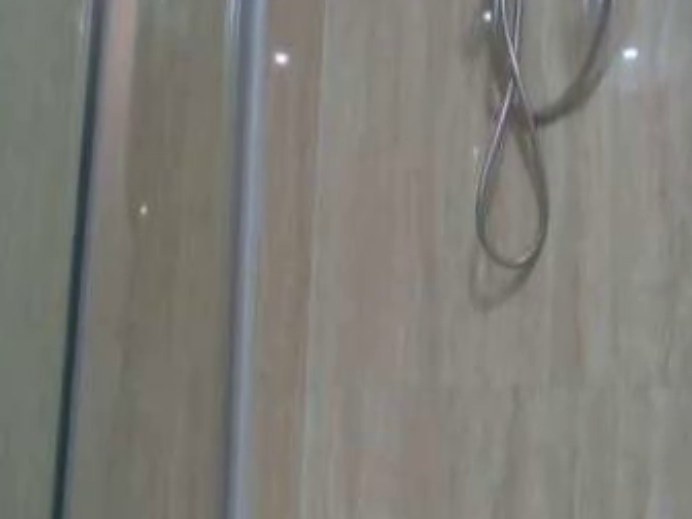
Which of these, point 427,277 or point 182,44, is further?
point 427,277

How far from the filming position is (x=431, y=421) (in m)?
1.163

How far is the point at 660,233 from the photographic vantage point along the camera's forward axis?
1.056 meters

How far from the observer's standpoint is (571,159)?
1.147m

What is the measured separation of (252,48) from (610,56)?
87.2 centimetres

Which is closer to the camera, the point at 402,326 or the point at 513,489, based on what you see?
the point at 513,489

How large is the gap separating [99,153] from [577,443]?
2.783 feet

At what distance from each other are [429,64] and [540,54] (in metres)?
0.213

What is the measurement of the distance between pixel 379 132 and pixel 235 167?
89.9 cm

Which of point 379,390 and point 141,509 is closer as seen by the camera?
point 141,509

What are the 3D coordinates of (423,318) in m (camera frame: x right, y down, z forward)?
(0.143, 0.080, 1.211)

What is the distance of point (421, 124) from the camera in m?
1.290

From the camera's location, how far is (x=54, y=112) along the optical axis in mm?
751

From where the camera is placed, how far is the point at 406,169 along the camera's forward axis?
1.285 metres

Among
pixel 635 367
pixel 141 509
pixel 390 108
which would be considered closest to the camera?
pixel 141 509

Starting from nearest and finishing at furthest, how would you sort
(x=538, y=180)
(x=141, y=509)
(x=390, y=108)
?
(x=141, y=509) → (x=538, y=180) → (x=390, y=108)

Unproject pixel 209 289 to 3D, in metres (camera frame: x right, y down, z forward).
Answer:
(-0.209, 0.036, 1.078)

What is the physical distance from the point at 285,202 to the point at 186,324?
0.314 meters

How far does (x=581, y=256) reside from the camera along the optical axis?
110.4cm

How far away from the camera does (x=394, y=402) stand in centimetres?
120.2

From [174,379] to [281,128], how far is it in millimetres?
437

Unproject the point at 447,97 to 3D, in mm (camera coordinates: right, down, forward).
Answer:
(196, -227, 1276)

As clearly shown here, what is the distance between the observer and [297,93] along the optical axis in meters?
1.339
